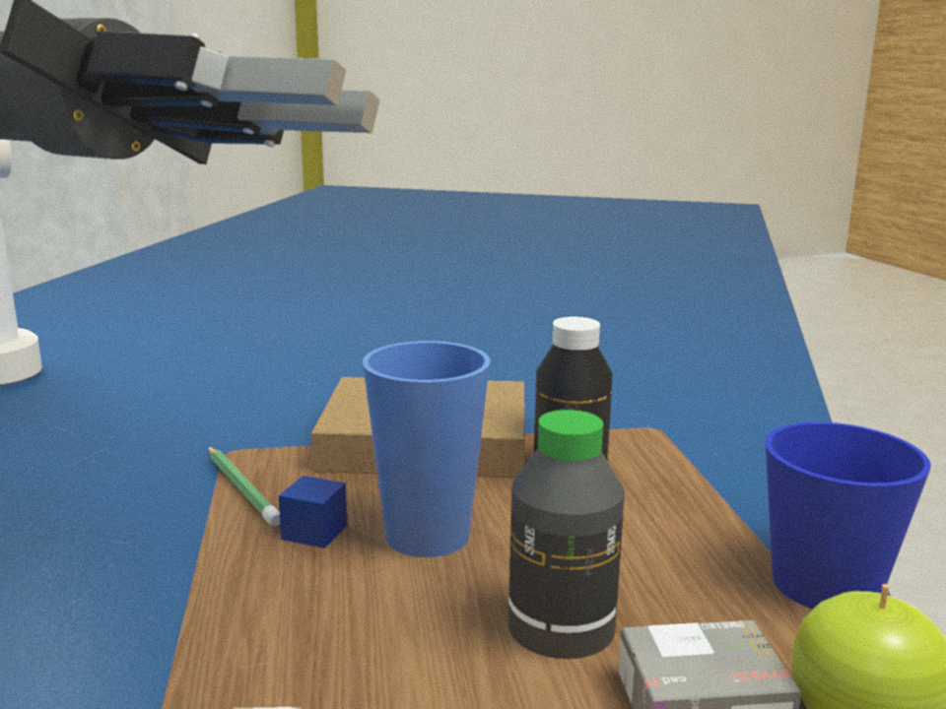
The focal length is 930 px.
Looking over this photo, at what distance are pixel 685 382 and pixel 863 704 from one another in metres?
0.47

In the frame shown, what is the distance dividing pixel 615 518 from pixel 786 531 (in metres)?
0.11

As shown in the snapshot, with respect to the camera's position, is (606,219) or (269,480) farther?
(606,219)

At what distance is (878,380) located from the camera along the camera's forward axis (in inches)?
114.97

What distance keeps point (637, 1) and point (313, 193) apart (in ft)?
8.59

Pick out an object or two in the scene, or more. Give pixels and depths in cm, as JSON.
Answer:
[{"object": "cup", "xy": [839, 515], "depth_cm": 45.6}, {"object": "box", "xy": [704, 668], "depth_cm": 39.9}]

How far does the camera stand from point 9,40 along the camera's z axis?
14.20 inches

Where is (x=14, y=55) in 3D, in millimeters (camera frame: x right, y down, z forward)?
(-180, -117, 363)

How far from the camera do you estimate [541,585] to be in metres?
0.43

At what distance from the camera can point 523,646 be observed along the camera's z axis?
1.485 ft

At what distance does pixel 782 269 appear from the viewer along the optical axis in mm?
4398

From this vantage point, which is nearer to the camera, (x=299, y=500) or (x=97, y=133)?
(x=97, y=133)

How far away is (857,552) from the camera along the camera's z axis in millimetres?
463

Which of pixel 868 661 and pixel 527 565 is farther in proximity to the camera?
pixel 527 565

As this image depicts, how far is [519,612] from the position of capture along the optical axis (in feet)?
1.48

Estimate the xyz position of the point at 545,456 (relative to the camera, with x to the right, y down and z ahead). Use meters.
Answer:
(0.034, 0.048, 0.432)

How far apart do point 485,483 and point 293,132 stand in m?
3.21

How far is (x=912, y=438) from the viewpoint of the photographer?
97.78 inches
